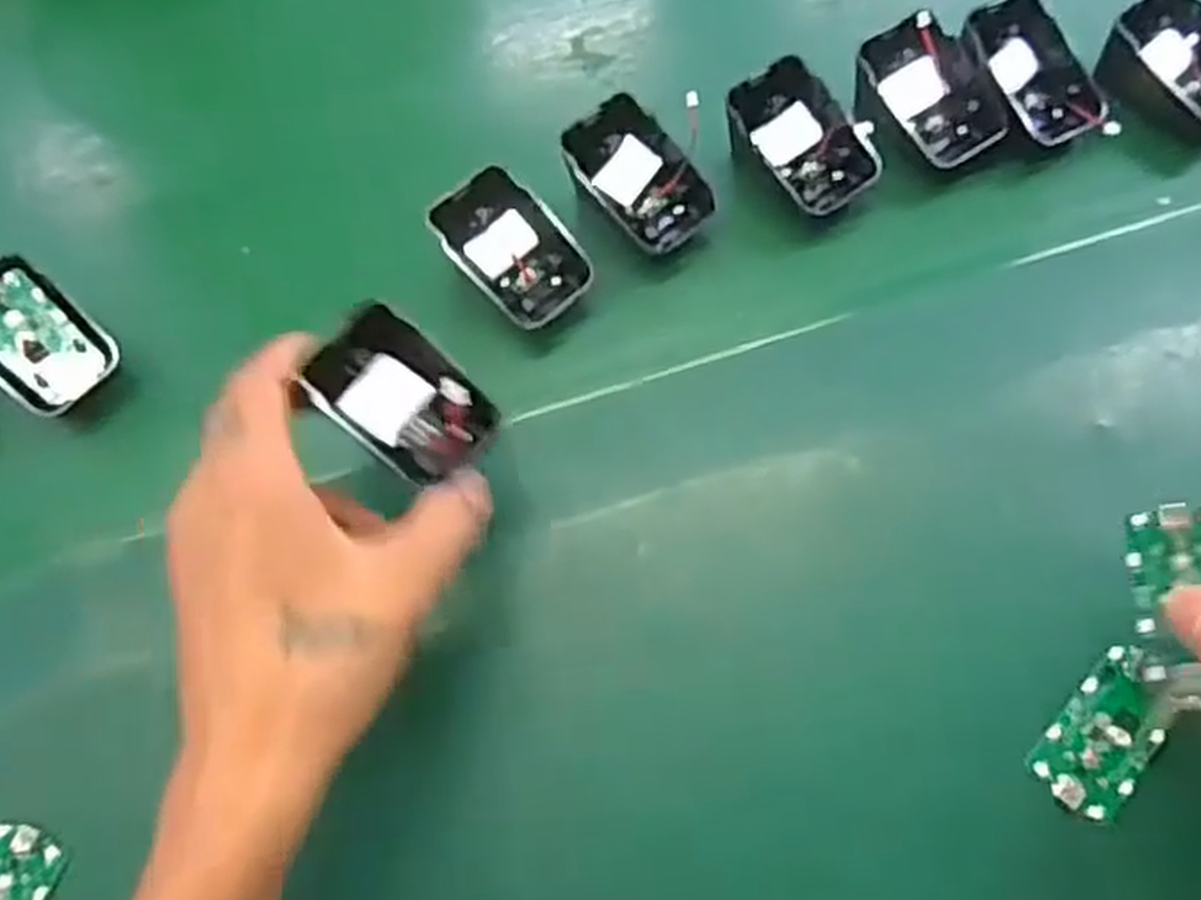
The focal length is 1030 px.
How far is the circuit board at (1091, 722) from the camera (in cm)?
35.9
